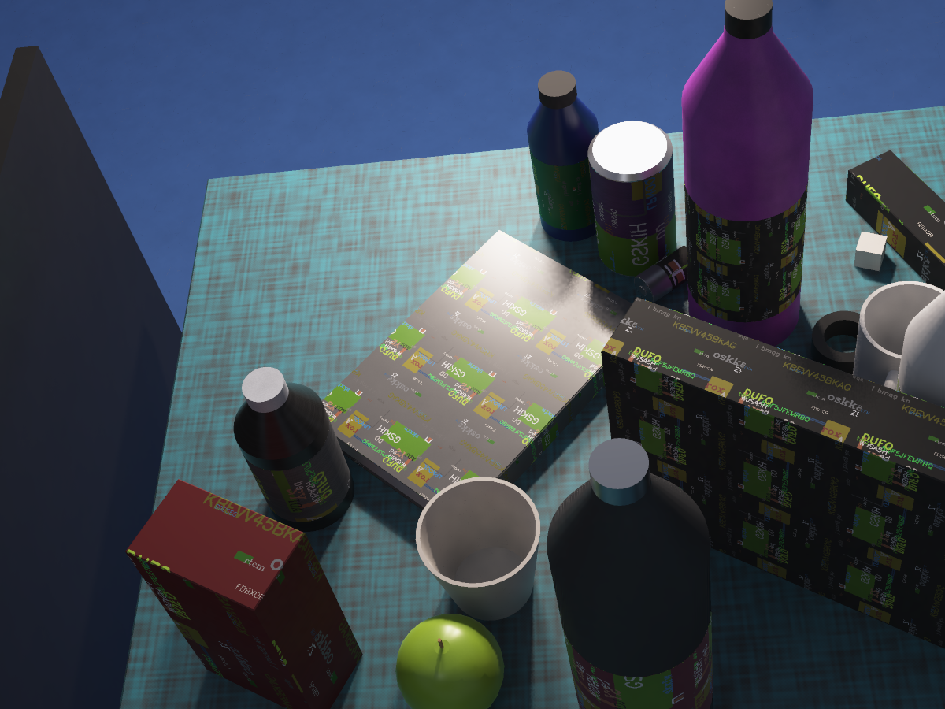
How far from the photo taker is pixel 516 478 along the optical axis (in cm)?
106.6

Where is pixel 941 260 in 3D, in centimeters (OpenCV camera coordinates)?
(36.4, -7.3, 108.9)

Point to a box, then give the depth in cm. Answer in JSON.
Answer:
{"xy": [247, 597], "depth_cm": 83.9}

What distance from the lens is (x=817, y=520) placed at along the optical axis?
0.90 m

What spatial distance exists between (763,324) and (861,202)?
165 mm

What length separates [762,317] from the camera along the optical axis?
1074mm

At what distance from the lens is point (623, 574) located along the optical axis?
723 millimetres

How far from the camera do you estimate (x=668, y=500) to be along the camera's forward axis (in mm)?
727

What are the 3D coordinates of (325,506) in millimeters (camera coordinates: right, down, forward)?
(-110, 114, 1049)

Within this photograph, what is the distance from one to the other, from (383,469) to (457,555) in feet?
0.30

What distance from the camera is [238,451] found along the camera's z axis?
112.3 centimetres

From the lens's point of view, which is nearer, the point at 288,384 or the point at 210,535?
the point at 210,535

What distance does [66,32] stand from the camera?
2926mm

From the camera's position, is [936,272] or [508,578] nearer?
[508,578]

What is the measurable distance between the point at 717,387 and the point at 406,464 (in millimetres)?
291

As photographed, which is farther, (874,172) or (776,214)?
(874,172)

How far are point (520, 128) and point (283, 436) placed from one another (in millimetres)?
1661

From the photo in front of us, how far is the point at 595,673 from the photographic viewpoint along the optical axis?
2.658 feet
